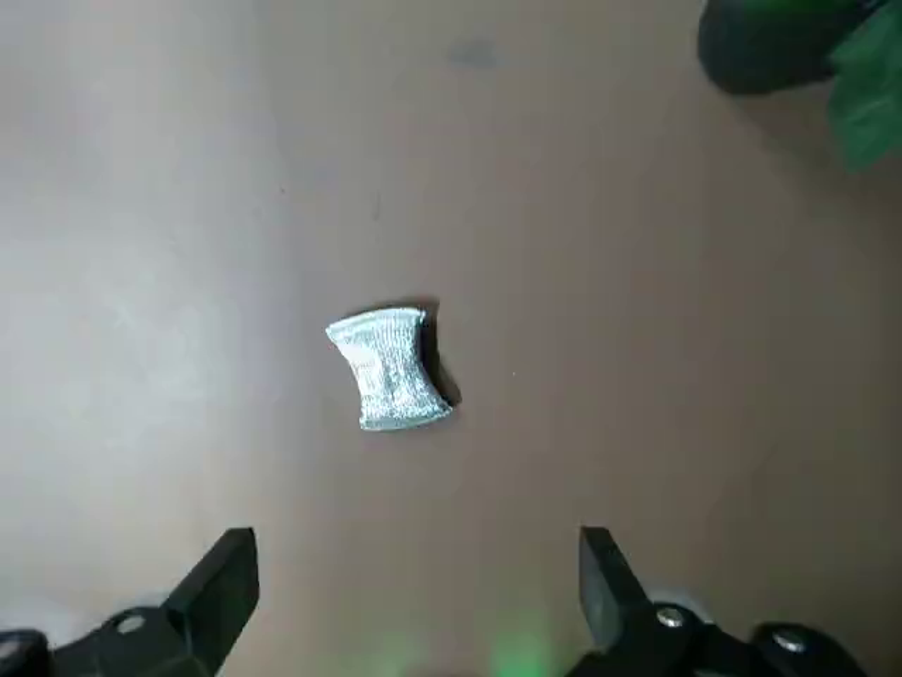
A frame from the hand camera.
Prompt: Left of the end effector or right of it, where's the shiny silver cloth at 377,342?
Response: Left

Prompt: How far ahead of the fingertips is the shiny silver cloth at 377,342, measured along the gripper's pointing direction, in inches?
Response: ~13.8 in

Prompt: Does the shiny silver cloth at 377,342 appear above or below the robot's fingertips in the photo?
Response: Above

